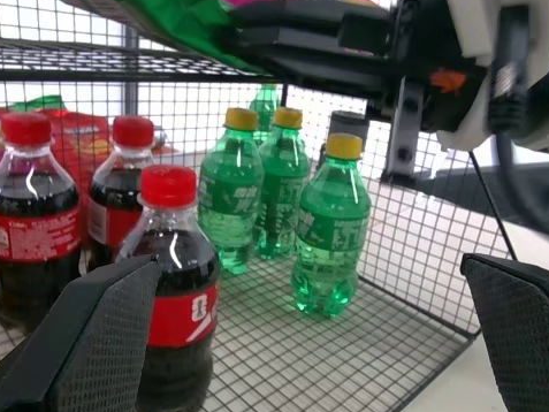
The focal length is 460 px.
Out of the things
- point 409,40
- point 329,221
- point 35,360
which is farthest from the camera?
point 329,221

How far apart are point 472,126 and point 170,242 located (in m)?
0.161

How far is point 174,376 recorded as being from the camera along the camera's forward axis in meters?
0.266

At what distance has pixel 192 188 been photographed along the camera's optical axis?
0.250 meters

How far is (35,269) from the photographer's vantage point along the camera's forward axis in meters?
0.309

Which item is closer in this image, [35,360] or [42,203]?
[35,360]

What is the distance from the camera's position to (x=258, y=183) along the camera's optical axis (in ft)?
1.394

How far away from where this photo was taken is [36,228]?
29.9 centimetres

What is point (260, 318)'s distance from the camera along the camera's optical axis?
1.276 feet

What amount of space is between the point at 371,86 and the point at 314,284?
235mm

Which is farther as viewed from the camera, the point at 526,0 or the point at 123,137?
the point at 123,137

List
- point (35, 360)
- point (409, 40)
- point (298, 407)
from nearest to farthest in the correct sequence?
point (35, 360), point (409, 40), point (298, 407)

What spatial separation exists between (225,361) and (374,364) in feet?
0.386

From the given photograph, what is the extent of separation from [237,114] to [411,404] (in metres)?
0.274

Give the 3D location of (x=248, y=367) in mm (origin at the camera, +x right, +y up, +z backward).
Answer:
(-20, -120, -329)

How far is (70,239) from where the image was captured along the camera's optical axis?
319mm

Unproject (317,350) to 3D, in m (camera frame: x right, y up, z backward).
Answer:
(0.034, -0.117, -0.359)

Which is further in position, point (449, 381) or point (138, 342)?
point (449, 381)

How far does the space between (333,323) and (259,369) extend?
94 mm

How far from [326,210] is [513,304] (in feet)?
0.958

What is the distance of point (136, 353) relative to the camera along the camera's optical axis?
0.276 ft

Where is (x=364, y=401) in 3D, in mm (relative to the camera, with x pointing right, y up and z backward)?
(63, -138, -310)

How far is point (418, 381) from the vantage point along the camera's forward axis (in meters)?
0.337
